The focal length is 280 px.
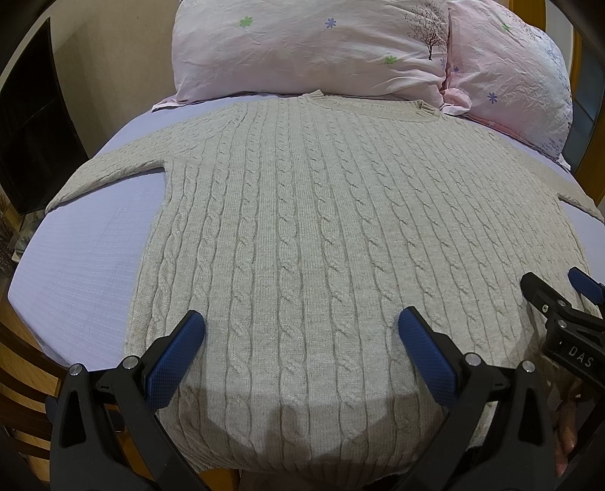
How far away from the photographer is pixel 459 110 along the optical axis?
33.8 cm

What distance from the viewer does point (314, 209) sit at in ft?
0.512

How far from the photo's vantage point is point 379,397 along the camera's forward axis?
90 mm

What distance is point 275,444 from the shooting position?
0.256ft

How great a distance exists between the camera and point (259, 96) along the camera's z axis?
34.4 cm

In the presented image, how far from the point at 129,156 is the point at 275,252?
0.853 ft

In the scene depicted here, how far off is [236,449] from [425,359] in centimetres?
8.3

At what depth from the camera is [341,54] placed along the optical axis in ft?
0.989

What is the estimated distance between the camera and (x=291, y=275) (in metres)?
0.126

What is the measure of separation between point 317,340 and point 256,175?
0.126 m

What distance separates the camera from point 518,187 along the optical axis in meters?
0.188

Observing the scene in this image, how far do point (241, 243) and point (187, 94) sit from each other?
38.9cm

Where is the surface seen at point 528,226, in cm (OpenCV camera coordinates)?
(18.1, -2.2, 15.3)

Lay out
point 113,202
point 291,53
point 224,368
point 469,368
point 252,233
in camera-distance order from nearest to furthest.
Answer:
point 469,368 < point 224,368 < point 252,233 < point 113,202 < point 291,53

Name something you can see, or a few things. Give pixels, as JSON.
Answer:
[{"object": "beige cable-knit sweater", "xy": [303, 227]}, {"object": "lavender sheet", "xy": [83, 264]}, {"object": "dark screen", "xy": [30, 132]}]

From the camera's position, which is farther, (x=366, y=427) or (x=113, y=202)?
(x=113, y=202)

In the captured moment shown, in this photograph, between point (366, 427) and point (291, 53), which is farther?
point (291, 53)

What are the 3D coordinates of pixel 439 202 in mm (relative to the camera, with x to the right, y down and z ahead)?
(91, -36, 164)
